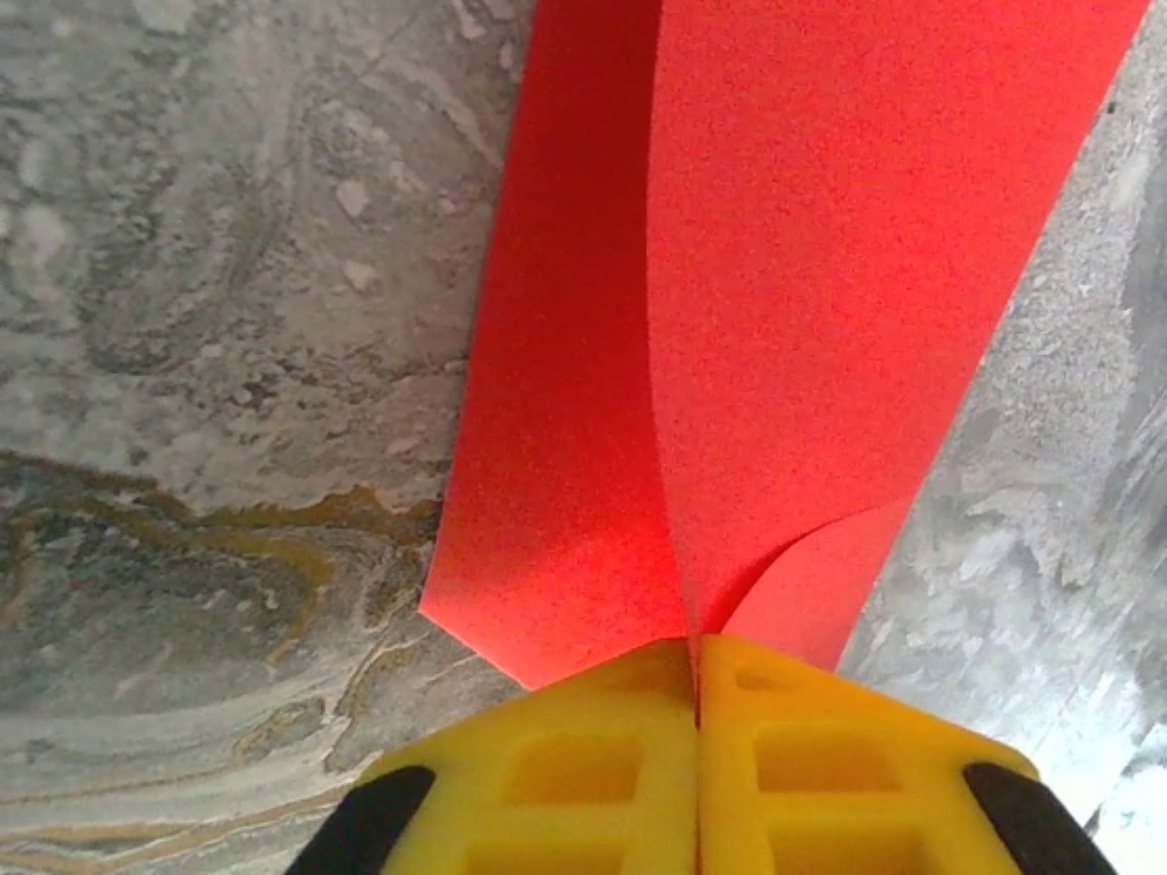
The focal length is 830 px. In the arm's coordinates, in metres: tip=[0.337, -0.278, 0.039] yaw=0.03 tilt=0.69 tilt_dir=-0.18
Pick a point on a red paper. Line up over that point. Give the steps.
Red paper: at (781, 183)
Going straight down, the gripper lands at: (628, 612)
Error right in the image ≈ 0.025 m
Error up in the image ≈ 0.048 m
Image right, in the arm's axes = (cos(yaw), sin(yaw)) = (cos(0.03), sin(0.03)) = (1.000, 0.030)
Image up, in the arm's axes = (-sin(yaw), cos(yaw)) = (-0.030, 1.000)
Move = error right × image right + error up × image up = 0.025 × (1.000, 0.030) + 0.048 × (-0.030, 1.000) = (0.024, 0.049) m
Goal = tip + move = (0.337, -0.278) + (0.024, 0.049) = (0.361, -0.229) m
Length of the move = √(0.024² + 0.049²) = 0.055 m
Lined up before the move (within 0.02 m)? 0.055 ≥ 0.02, so no
